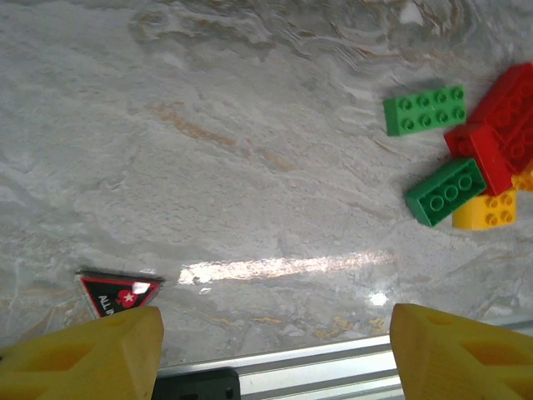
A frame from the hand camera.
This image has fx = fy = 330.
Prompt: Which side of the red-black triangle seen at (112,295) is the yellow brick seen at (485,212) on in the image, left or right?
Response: right

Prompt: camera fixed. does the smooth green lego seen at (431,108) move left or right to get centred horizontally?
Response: left

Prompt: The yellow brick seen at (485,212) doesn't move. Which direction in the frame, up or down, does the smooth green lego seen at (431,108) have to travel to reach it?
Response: down

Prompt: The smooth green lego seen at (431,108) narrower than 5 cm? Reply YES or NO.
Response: YES

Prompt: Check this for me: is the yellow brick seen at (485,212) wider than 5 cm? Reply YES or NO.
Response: NO

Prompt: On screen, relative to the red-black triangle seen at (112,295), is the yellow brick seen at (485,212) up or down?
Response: up

